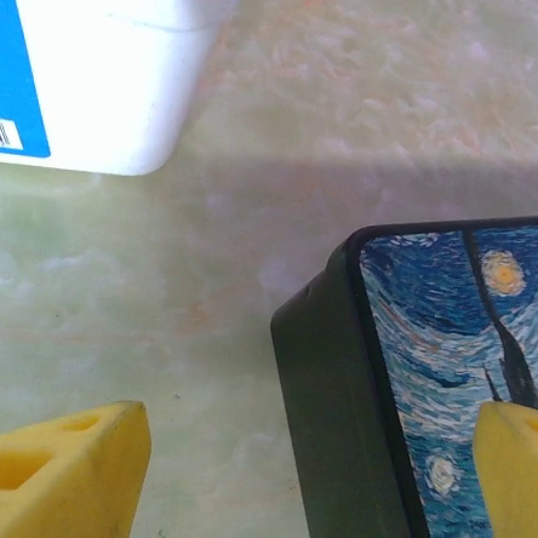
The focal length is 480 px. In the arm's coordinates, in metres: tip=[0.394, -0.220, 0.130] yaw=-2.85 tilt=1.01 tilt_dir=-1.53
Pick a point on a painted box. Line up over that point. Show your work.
Painted box: at (522, 320)
Spot straight below the gripper: (207, 434)
Gap right in the picture ≈ 0.085 m
Gap up in the picture ≈ 0.033 m
Picture right, in the arm's axes = (cos(yaw), sin(yaw)) = (cos(-2.85), sin(-2.85)) = (-0.958, -0.287)
Picture up, in the arm's axes = (-sin(yaw), cos(yaw)) = (0.287, -0.958)
Move = gap right × picture right + gap up × picture up = 0.085 × (-0.958, -0.287) + 0.033 × (0.287, -0.958) = (-0.072, -0.056) m
New position = tip + move = (0.394, -0.220) + (-0.072, -0.056) = (0.322, -0.276) m
Distance to move = √((-0.072)² + (-0.056)²) = 0.091 m
Lined up already (within 0.02 m)? 0.091 ≥ 0.02, so no
